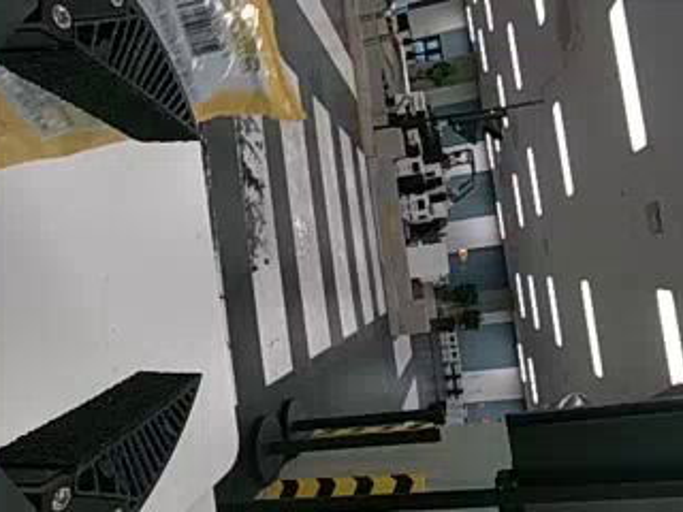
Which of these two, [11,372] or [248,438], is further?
[248,438]

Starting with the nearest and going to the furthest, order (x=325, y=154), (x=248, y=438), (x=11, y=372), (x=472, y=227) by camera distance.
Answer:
1. (x=11, y=372)
2. (x=248, y=438)
3. (x=325, y=154)
4. (x=472, y=227)

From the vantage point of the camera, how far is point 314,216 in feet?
12.469

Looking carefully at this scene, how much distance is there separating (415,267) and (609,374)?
4.071 meters

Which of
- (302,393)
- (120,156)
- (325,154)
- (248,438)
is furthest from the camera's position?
(325,154)

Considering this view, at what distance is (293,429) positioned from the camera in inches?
106.38

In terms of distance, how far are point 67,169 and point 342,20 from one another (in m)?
6.749

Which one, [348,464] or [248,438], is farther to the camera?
[348,464]

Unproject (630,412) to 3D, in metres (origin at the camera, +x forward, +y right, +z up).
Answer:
(1.370, 0.886, -0.481)

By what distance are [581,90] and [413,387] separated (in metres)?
5.292

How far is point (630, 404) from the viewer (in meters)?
1.381

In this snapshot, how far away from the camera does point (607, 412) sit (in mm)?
1390

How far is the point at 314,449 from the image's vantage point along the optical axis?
7.464ft

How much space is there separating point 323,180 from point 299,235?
99.2cm

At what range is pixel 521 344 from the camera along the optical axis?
42.683 feet

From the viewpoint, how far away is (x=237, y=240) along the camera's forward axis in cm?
242.6

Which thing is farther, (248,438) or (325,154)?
(325,154)

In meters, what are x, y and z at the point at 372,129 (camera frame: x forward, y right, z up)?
(6.658, 0.454, 1.832)

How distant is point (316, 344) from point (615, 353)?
3728mm

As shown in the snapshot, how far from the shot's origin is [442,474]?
226.7 cm

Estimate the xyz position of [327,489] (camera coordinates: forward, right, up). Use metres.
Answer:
(2.243, -0.064, -1.131)

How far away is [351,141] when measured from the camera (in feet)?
18.825

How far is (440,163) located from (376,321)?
5.778m
